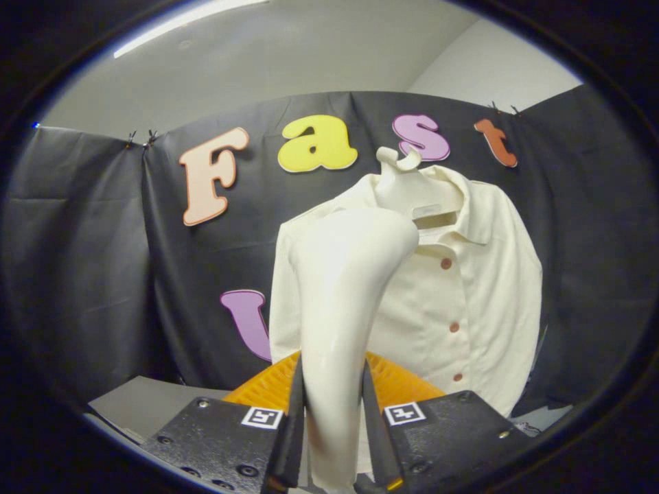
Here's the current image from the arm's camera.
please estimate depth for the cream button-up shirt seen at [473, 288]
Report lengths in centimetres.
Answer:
25.4 centimetres.
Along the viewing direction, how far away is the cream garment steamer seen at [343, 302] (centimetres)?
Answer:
11.6 centimetres.
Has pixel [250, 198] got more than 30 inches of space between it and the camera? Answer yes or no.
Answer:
No.
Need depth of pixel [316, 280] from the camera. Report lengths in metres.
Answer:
0.124 metres.
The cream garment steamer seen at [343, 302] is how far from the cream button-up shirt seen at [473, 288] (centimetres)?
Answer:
23.4 centimetres.
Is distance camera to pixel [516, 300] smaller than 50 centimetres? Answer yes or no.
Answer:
Yes.
